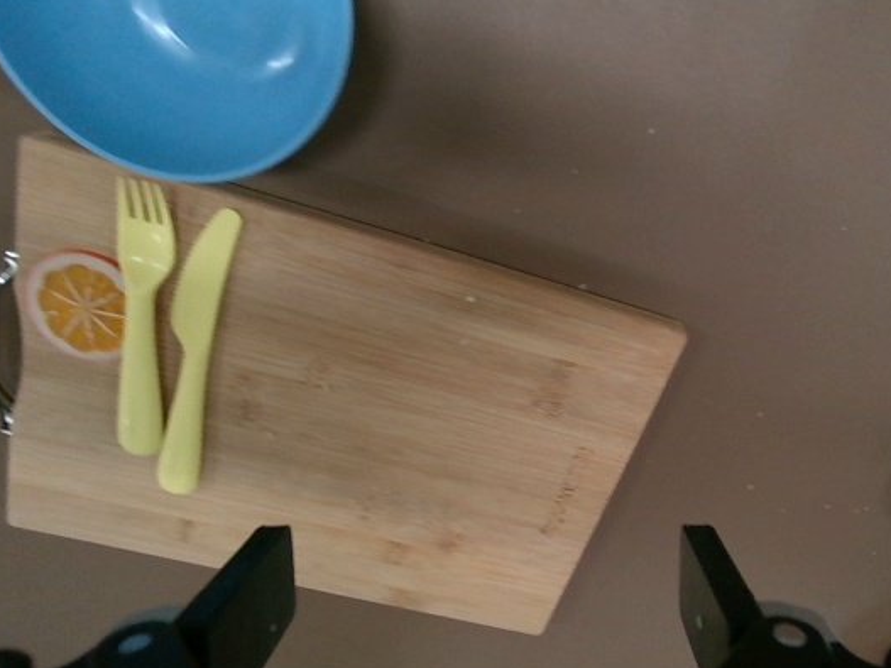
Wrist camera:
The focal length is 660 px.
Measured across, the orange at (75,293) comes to 4.7 centimeters.
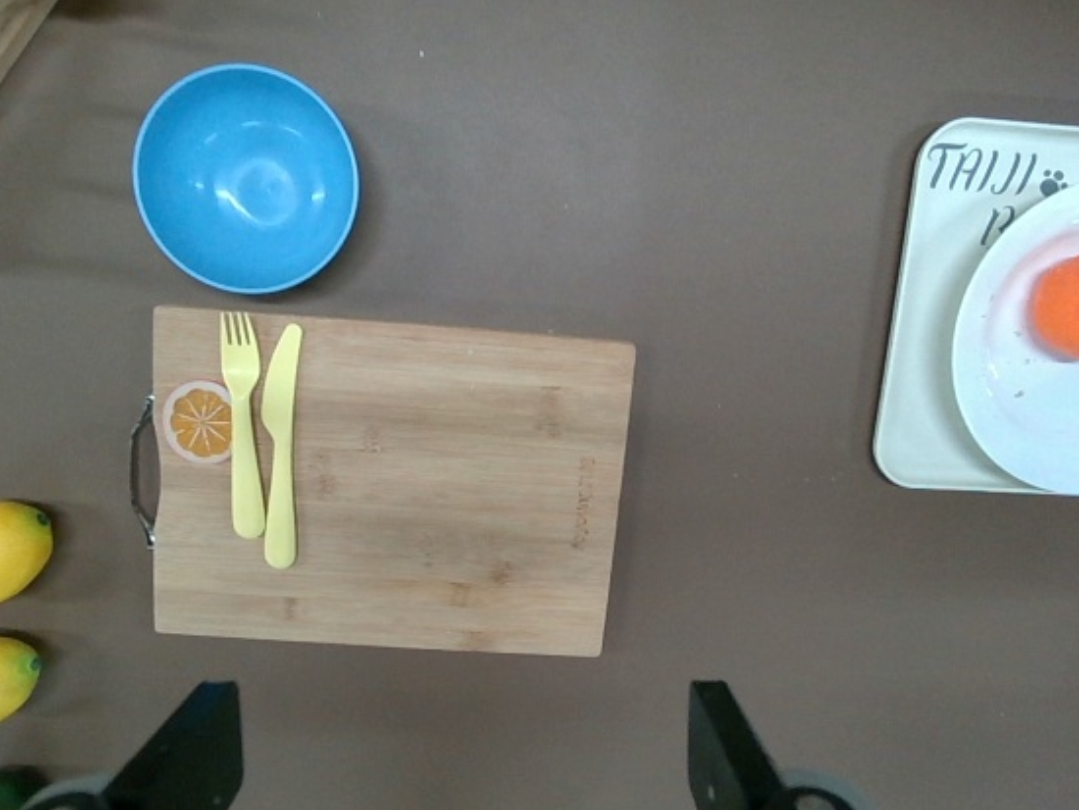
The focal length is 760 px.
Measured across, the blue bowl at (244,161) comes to 13.3 centimeters.
